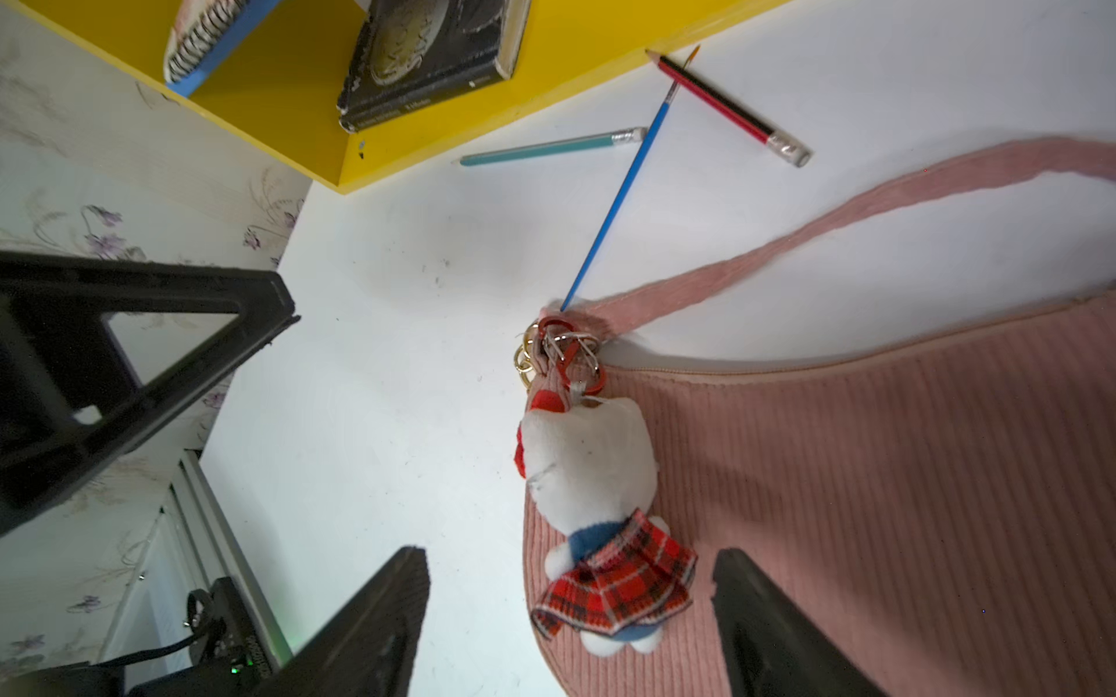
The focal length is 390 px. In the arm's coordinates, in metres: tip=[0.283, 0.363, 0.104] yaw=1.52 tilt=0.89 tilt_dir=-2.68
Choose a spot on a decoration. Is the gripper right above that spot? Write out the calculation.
Decoration: at (587, 464)
Where the gripper would land: (632, 541)
Error right in the picture: about -0.016 m
Error up in the picture: about 0.023 m
Picture right, in the arm's axes = (cos(yaw), sin(yaw)) = (cos(1.52), sin(1.52)) = (0.051, 0.999)
Picture up, in the arm's axes = (-sin(yaw), cos(yaw)) = (-0.999, 0.051)
Move = error right * picture right + error up * picture up = -0.016 * (0.051, 0.999) + 0.023 * (-0.999, 0.051) = (-0.024, -0.015) m
Target = tip + move = (0.283, 0.363) + (-0.024, -0.015) = (0.259, 0.348) m
Length of the move = sqrt((-0.024)^2 + (-0.015)^2) = 0.028 m
Lined up (within 0.02 m)? 0.028 >= 0.02, so no
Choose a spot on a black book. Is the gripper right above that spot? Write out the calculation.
Black book: at (428, 53)
Where the gripper would land: (632, 541)
Error right in the picture: about -0.177 m
Error up in the picture: about 0.332 m
Picture right, in the arm's axes = (cos(yaw), sin(yaw)) = (cos(1.52), sin(1.52)) = (0.051, 0.999)
Picture up, in the arm's axes = (-sin(yaw), cos(yaw)) = (-0.999, 0.051)
Move = error right * picture right + error up * picture up = -0.177 * (0.051, 0.999) + 0.332 * (-0.999, 0.051) = (-0.341, -0.160) m
Target = tip + move = (0.283, 0.363) + (-0.341, -0.160) = (-0.058, 0.203) m
Length of the move = sqrt((-0.341)^2 + (-0.160)^2) = 0.377 m
Lined up (within 0.02 m)? 0.377 >= 0.02, so no
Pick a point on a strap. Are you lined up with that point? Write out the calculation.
Strap: at (784, 242)
Where the gripper would land: (632, 541)
Error right in the picture: about 0.057 m
Error up in the picture: about 0.115 m
Picture right, in the arm's axes = (cos(yaw), sin(yaw)) = (cos(1.52), sin(1.52)) = (0.051, 0.999)
Picture up, in the arm's axes = (-sin(yaw), cos(yaw)) = (-0.999, 0.051)
Move = error right * picture right + error up * picture up = 0.057 * (0.051, 0.999) + 0.115 * (-0.999, 0.051) = (-0.112, 0.063) m
Target = tip + move = (0.283, 0.363) + (-0.112, 0.063) = (0.171, 0.426) m
Length of the move = sqrt((-0.112)^2 + 0.063^2) = 0.129 m
Lined up (within 0.02 m)? 0.129 >= 0.02, so no
